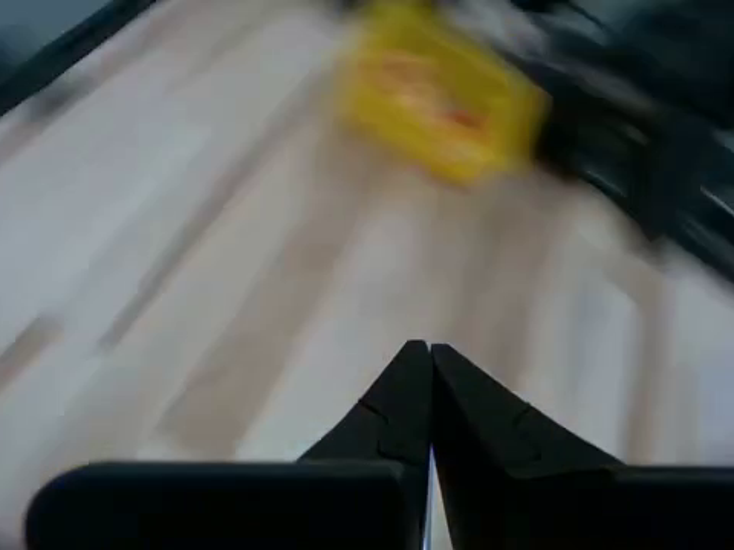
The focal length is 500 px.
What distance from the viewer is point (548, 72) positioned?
0.48m

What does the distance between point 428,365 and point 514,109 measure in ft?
1.37

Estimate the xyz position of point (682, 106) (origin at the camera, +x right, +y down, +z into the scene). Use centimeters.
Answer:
(27.5, -14.7, 42.0)

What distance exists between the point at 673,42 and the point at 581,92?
3.15 inches

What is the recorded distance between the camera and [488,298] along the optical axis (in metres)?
0.40

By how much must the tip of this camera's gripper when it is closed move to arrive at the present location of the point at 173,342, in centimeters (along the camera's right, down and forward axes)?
(-12.7, 2.0, 18.3)

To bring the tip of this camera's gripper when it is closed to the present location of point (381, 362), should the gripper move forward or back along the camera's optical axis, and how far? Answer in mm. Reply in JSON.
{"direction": "forward", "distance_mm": 229}

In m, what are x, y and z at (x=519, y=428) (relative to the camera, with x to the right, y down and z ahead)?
(0.021, 0.021, 0.066)

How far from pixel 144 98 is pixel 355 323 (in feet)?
0.70

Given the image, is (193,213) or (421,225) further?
(421,225)

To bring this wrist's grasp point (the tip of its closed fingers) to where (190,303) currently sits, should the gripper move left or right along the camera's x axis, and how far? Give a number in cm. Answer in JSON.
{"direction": "left", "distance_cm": 12.1}

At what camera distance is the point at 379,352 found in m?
0.34

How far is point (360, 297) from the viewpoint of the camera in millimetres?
351

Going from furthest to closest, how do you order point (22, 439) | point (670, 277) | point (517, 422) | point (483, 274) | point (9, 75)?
1. point (670, 277)
2. point (483, 274)
3. point (9, 75)
4. point (22, 439)
5. point (517, 422)

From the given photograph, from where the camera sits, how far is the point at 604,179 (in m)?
0.49

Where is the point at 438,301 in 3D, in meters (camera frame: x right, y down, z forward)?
(0.054, 0.020, 0.375)

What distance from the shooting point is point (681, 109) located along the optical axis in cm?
42.4

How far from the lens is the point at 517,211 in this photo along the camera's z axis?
449 mm

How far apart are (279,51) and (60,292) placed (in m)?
0.26

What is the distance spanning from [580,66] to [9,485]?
20.70 inches

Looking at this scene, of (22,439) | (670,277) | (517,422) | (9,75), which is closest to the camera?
(517,422)

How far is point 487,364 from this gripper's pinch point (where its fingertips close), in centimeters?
27.7

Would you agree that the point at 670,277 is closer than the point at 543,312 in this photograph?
No

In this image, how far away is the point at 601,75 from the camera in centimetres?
44.6

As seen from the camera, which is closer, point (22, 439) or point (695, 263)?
point (22, 439)

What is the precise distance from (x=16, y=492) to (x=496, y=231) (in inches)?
14.43

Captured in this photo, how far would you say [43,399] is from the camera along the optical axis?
25.7 cm
